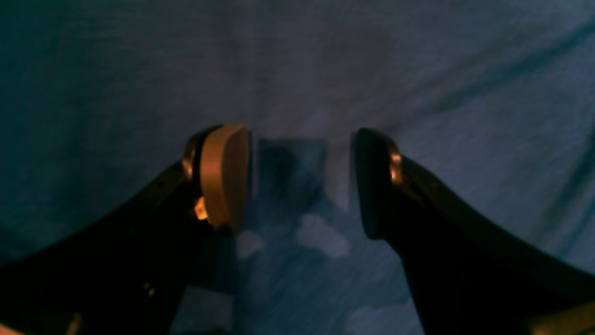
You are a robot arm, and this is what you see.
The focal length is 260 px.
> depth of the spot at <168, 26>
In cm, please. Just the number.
13.1
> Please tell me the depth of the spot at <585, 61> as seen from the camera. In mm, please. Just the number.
111
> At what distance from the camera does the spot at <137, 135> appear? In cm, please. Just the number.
14.0
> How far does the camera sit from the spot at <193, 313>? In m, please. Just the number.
0.150
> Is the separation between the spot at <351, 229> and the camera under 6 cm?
Nope
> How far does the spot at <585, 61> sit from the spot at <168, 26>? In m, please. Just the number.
0.198
